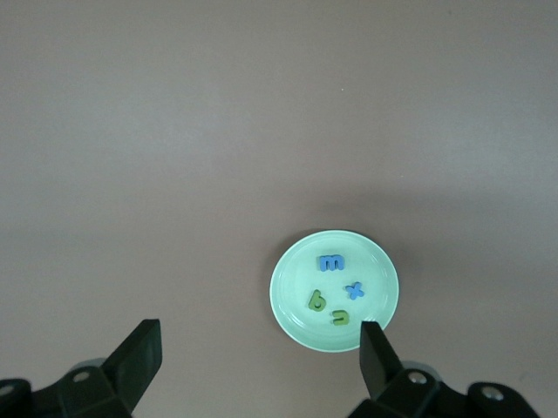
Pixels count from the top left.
lateral correction for the green plate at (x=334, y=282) = right
lateral correction for the green small letter at (x=342, y=315) (mm; count right as positive) = 108
the green plate along-axis offset from the jaw tips (mm) = 376
L/R offset from the fingertips to the green d-shaped letter at (x=316, y=304) (mm; positive means right) = 67
gripper approach offset of the green small letter at (x=342, y=315) (mm) = 373
